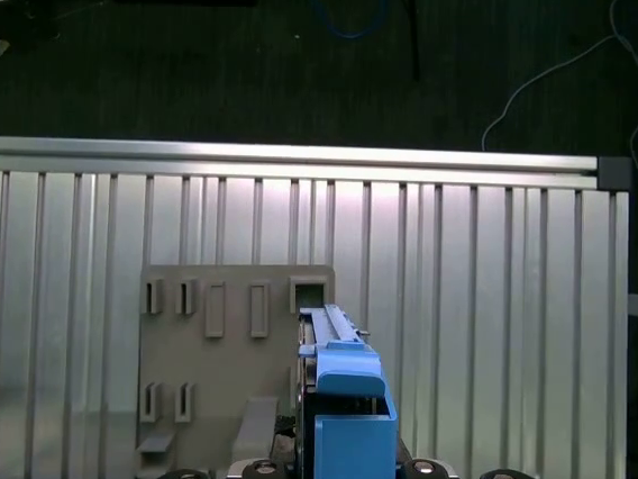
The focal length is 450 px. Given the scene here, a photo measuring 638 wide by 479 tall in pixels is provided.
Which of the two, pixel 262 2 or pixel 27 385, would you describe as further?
pixel 262 2

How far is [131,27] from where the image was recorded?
1.308m

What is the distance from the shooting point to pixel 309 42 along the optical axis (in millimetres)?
1312

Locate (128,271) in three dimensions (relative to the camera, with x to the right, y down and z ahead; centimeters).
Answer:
(-20.6, 3.5, 47.5)

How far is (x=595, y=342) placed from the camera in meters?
0.493

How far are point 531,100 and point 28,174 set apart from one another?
1.313 meters

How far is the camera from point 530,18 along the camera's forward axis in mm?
1335

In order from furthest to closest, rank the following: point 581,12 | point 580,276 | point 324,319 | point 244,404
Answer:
point 581,12
point 580,276
point 244,404
point 324,319

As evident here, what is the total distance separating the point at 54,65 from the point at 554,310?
1.446 m

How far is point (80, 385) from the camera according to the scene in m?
0.469

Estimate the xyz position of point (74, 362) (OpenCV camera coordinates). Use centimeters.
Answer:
(-26.4, 13.3, 46.9)

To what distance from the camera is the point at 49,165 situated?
0.477 metres

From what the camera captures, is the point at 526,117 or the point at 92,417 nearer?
the point at 92,417

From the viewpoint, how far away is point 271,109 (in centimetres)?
129.8

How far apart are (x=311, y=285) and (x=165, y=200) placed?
0.184 metres

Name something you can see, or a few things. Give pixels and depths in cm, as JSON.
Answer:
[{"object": "disk", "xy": [343, 404], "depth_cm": 11.2}, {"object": "grey fixture plate", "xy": [230, 353], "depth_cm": 46.7}]

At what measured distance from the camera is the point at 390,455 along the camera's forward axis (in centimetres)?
10.6

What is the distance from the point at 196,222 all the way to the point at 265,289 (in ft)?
0.351
